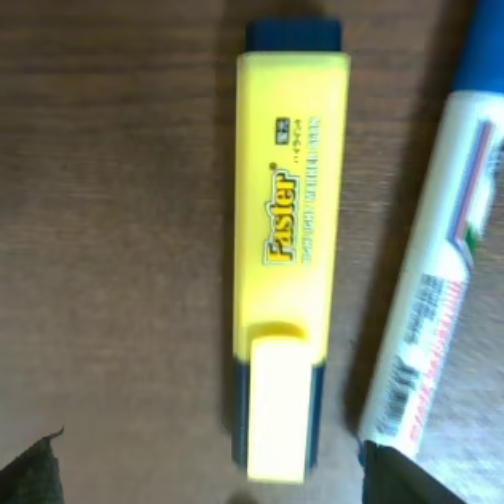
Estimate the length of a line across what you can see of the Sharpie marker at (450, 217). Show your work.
Real size: about 1.6 cm
Endpoints: (418, 208), (484, 228)
Size in pixels = sqrt((484 - 418)^2 + (228 - 208)^2) = 69 px
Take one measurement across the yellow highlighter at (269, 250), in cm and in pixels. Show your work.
Real size: about 2.4 cm
Endpoints: (234, 249), (333, 252)
Size in pixels = sqrt((333 - 234)^2 + (252 - 249)^2) = 99 px
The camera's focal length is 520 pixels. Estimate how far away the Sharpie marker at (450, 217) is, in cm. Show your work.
Distance = focal length * real size / size in pixels = 520 * 1.6 / 69 = 12.1 cm
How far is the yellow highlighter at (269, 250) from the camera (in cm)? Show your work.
Distance = focal length * real size / size in pixels = 520 * 2.4 / 99 = 12.6 cm
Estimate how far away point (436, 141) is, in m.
0.132
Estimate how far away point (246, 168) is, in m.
0.123
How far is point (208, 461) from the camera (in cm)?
16.0
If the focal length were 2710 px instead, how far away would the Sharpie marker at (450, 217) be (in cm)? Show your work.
Distance = focal length * real size / size in pixels = 2710 * 1.6 / 69 = 62.8 cm
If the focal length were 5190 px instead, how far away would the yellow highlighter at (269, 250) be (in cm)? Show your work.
Distance = focal length * real size / size in pixels = 5190 * 2.4 / 99 = 125.8 cm
